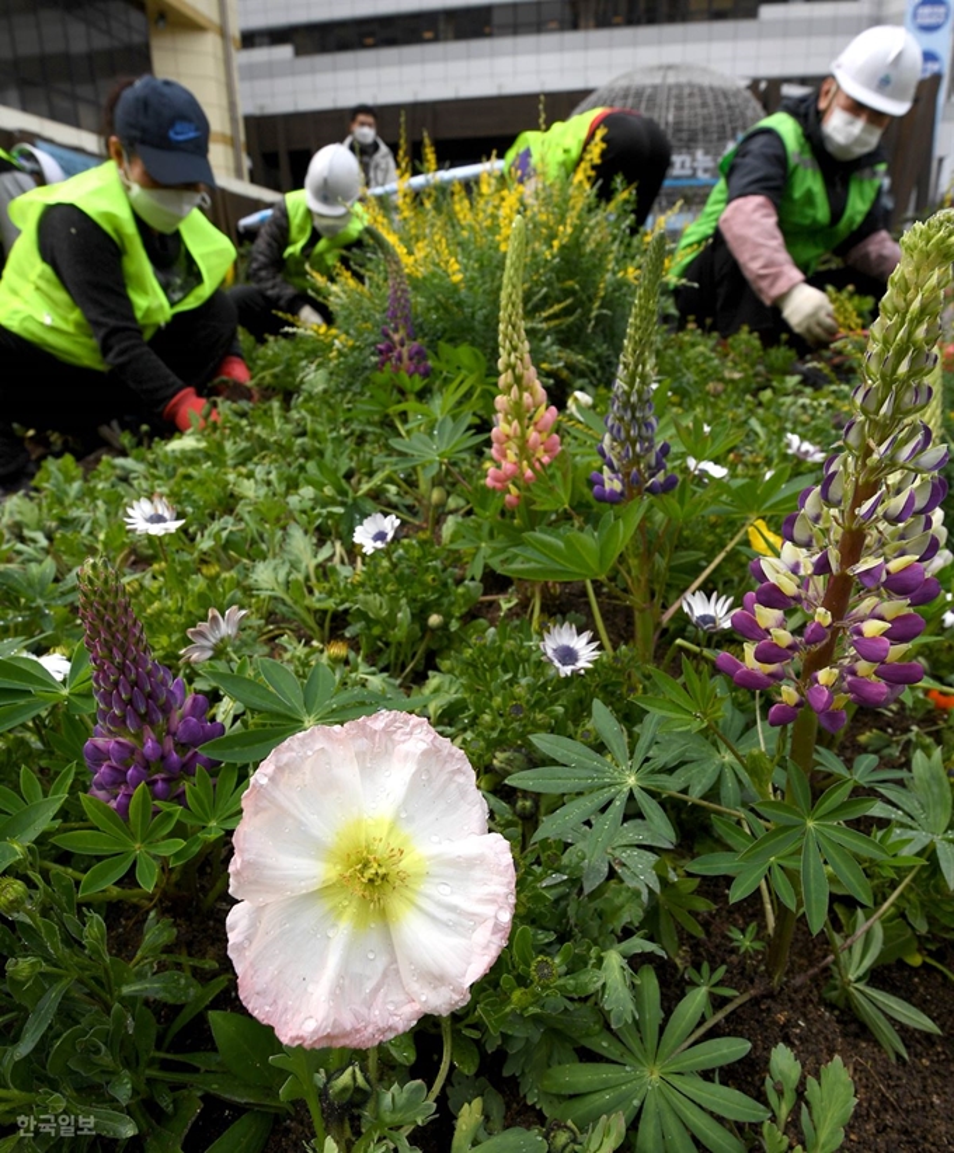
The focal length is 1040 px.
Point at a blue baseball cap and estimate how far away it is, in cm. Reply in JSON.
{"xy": [166, 131], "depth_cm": 198.3}
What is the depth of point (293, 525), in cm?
143.4
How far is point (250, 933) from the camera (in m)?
0.855
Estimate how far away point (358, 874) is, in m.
0.877
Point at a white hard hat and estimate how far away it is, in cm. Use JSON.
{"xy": [881, 69], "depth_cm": 241.8}
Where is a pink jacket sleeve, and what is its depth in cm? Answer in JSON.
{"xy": [759, 247], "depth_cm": 245.8}
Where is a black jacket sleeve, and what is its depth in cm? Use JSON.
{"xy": [104, 300], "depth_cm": 205.2}
